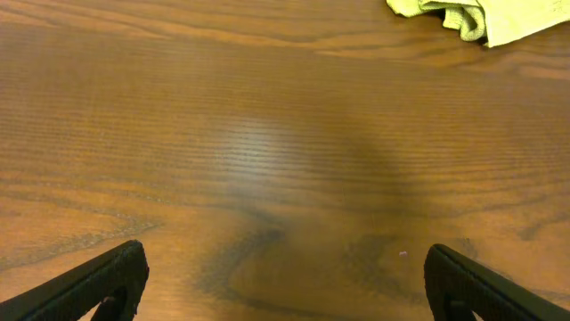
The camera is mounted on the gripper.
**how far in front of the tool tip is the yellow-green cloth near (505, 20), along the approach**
Only counting the approach direction, the yellow-green cloth is forward of the fingertip plane by 274 millimeters.

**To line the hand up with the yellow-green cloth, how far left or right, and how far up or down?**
You point straight at the yellow-green cloth after moving 240 millimeters right and 79 millimeters up.

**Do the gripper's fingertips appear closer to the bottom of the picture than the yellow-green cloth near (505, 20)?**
Yes.

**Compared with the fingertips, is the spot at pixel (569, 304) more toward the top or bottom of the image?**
The spot at pixel (569, 304) is nearer the bottom of the image than the fingertips.

